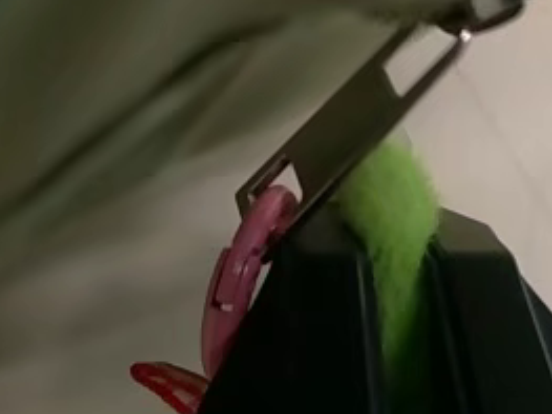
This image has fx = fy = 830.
3D distance between the surface at 320,228 and the surface at 364,185	0.6 cm
Distance (the surface at 418,185, the keychain at pixel 391,215)	0.6 cm
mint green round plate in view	No
depth reading for the surface at 412,360	7.3 cm
